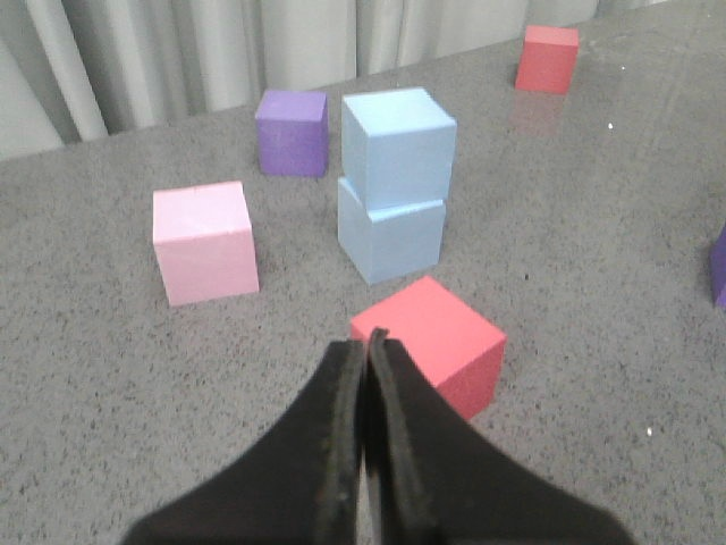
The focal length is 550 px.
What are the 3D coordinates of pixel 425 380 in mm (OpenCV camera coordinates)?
(11, 24, 101)

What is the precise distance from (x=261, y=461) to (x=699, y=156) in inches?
24.53

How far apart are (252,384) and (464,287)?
0.168m

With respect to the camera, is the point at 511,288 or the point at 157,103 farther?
the point at 157,103

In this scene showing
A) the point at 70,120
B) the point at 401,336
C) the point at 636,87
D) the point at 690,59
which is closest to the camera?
the point at 401,336

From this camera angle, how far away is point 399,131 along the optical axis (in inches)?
13.74

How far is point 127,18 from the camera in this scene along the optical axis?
1.804 feet

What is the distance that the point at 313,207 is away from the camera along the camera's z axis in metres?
0.490

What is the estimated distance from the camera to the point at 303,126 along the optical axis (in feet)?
1.622

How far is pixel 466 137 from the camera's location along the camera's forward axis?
23.38 inches

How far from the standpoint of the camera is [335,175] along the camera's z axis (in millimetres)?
531

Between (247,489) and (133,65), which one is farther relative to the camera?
(133,65)

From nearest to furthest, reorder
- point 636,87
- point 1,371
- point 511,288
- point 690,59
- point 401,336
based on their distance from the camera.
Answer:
1. point 401,336
2. point 1,371
3. point 511,288
4. point 636,87
5. point 690,59

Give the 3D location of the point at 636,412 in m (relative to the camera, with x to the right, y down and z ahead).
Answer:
(0.162, 0.098, 0.332)

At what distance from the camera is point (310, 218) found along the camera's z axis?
0.477m

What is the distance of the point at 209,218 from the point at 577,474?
271mm

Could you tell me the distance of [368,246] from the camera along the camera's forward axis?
39.2cm

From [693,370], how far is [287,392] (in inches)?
10.12

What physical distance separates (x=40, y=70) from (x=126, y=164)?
0.120 meters

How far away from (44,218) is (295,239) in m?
0.213

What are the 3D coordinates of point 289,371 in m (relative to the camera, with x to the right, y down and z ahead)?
(-0.047, 0.078, 0.351)

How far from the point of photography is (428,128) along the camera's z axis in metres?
0.354

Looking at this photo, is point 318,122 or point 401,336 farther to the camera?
point 318,122
